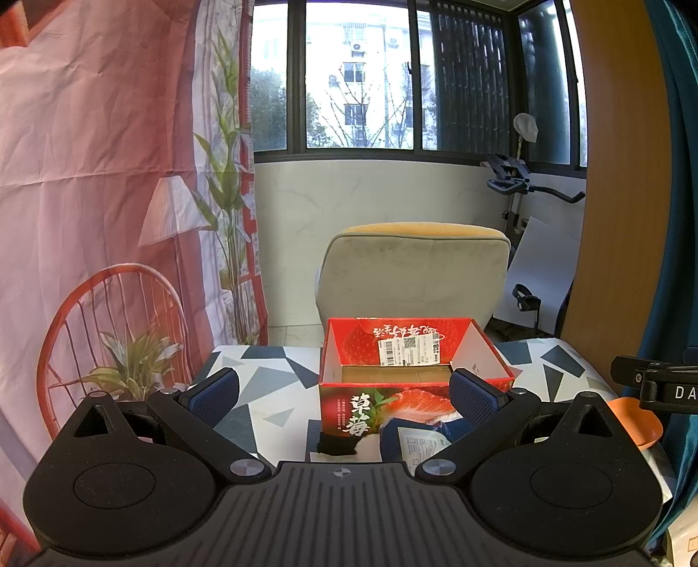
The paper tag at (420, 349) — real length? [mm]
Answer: Around 131 millimeters long.
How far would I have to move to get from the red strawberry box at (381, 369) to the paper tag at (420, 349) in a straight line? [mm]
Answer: That's roughly 92 millimeters.
